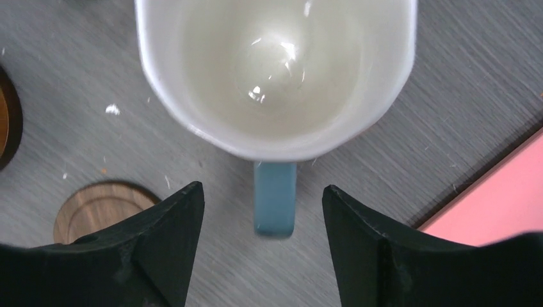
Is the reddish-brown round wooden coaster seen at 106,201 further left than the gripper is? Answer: yes
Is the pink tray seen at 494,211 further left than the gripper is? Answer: no
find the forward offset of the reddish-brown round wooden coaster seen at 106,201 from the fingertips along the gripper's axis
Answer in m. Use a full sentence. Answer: Ignoring sideways offset, the reddish-brown round wooden coaster seen at 106,201 is ahead of the fingertips along the gripper's pointing direction by 0.023 m.
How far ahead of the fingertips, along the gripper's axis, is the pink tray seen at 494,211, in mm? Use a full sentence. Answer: Depth-wise, along the approach, the pink tray seen at 494,211 lies in front of the fingers by 22 mm.
